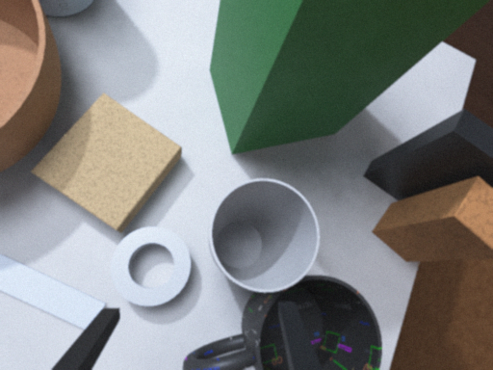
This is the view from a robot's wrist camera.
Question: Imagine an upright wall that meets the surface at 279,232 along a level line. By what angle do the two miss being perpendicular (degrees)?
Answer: 81

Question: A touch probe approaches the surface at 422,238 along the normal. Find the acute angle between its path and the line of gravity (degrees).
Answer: 90

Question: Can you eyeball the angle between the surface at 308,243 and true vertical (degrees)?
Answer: 3

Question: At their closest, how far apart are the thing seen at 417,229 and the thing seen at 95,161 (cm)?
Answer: 18

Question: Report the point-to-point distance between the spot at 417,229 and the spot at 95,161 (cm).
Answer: 24

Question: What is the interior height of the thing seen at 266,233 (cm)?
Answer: 9

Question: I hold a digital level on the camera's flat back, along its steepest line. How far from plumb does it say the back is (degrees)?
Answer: 73

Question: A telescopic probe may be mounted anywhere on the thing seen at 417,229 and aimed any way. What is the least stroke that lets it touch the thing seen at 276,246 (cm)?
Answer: 9

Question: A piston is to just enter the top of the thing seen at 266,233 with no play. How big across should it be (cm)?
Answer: 6

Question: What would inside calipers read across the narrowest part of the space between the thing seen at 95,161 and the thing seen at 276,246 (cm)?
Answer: 6

